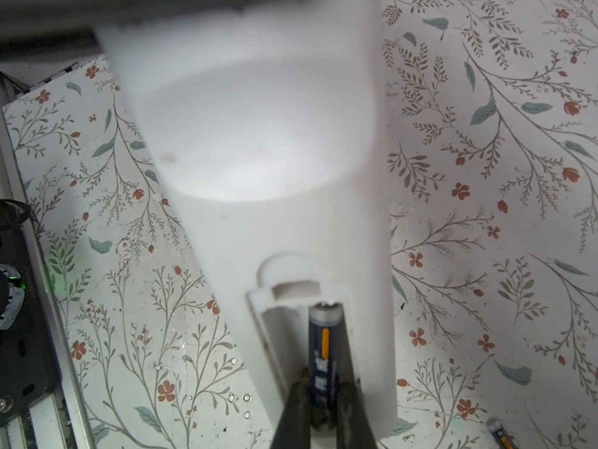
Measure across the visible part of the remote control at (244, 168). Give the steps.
Actual size ≈ 8.4 cm
Endpoints: (238, 12), (254, 385)
Size in pixels = sqrt((254 - 238)^2 + (385 - 12)^2) = 373 px
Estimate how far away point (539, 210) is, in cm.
26.9
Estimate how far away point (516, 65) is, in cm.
32.1
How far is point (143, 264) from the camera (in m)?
0.280
